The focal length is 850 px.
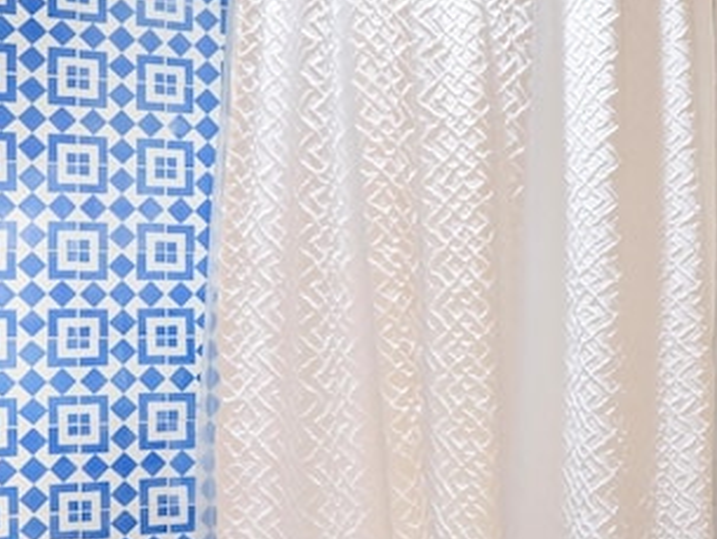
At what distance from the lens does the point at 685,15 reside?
1588 mm

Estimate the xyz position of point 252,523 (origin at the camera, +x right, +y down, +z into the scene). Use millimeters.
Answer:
(-160, 384, 1271)

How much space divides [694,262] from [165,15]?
4.55 ft

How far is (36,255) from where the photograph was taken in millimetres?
2030

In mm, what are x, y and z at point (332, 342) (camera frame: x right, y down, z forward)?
(-41, 116, 1341)

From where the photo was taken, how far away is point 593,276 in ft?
4.89

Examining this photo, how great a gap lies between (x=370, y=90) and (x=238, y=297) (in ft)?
1.27

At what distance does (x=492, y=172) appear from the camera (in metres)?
1.44

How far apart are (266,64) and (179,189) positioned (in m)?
0.87

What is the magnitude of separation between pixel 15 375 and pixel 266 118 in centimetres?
106

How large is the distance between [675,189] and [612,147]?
0.17 m

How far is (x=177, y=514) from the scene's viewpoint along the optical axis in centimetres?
211

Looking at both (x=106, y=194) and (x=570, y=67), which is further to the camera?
(x=106, y=194)

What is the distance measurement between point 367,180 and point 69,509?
1.22 m

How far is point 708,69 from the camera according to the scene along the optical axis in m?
1.63

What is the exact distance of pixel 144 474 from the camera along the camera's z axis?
82.1 inches

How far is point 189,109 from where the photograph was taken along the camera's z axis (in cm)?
216

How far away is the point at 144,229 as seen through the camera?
211 cm

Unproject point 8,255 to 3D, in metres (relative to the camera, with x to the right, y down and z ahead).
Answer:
(-0.83, -0.03, 2.01)

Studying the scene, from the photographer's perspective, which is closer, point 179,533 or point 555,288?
point 555,288

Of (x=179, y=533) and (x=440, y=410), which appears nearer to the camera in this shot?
(x=440, y=410)
